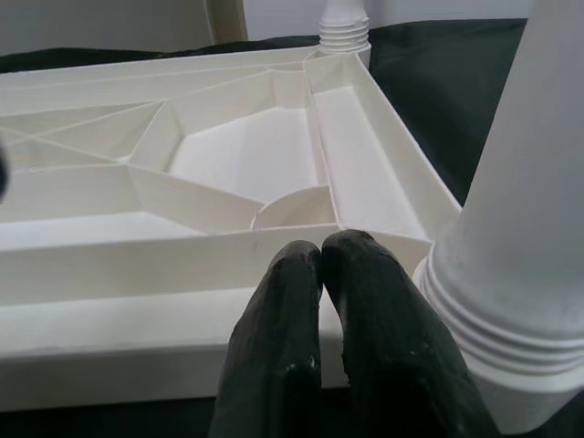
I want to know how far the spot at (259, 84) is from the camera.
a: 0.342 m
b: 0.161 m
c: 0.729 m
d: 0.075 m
a: 0.342 m
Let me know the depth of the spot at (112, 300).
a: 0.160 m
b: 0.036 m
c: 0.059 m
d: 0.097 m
a: 0.160 m
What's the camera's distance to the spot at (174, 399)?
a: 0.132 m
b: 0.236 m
a: 0.132 m
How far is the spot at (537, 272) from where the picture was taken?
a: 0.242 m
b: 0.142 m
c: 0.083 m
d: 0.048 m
c: 0.083 m
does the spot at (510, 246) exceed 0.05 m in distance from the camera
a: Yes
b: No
a: Yes
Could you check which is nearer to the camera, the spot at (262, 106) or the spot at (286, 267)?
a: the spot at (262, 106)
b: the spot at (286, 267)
b: the spot at (286, 267)
